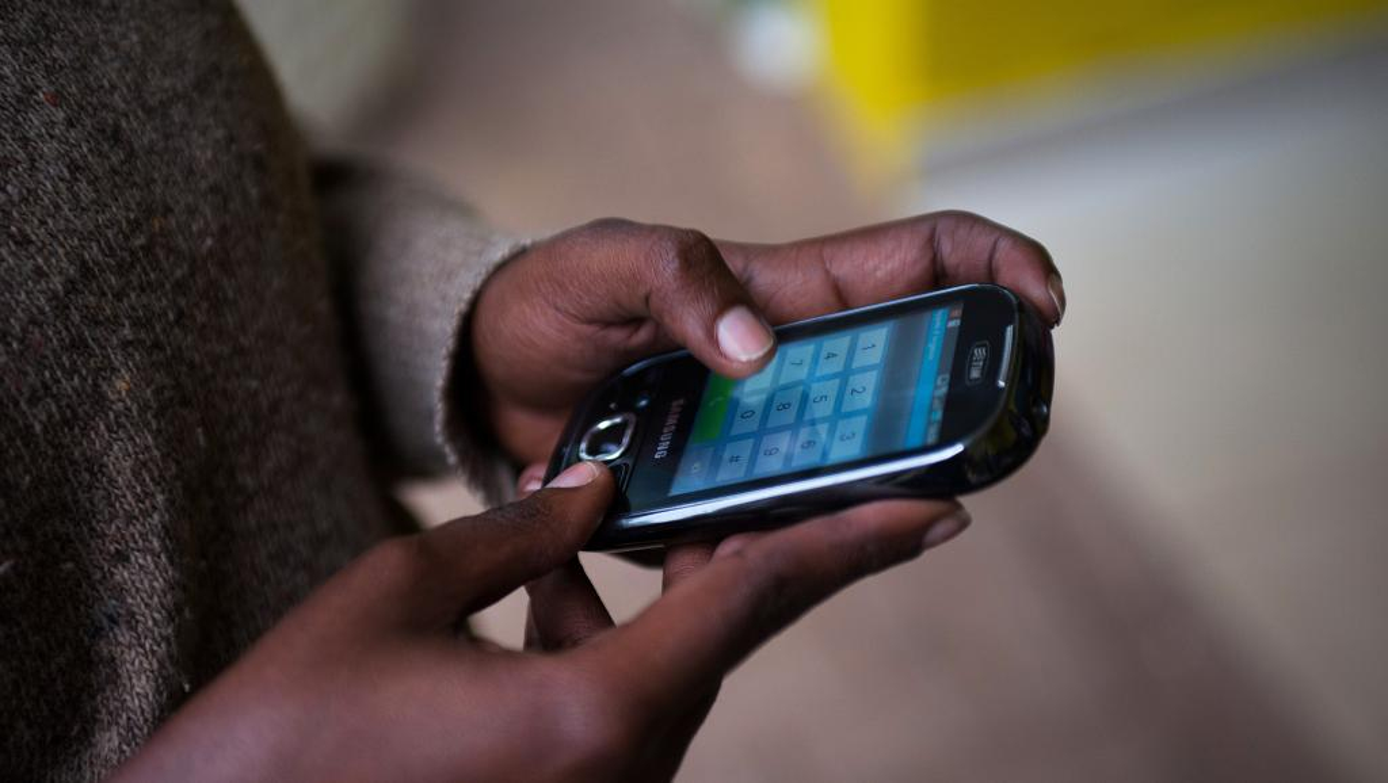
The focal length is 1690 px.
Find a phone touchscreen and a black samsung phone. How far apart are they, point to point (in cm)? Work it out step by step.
Phone touchscreen: pixel (824, 403), depth: about 34.4 cm
Black samsung phone: pixel (820, 417), depth: about 34.0 cm
Offset across the image: about 0.3 cm
Depth offset = 34.4 - 34.0 = 0.4 cm
Distance = sqrt(offset across the image^2 + depth offset^2) = sqrt(0.3^2 + 0.4^2) = 0.5 cm
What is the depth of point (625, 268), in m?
0.335
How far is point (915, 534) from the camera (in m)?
0.300
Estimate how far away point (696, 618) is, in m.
0.281
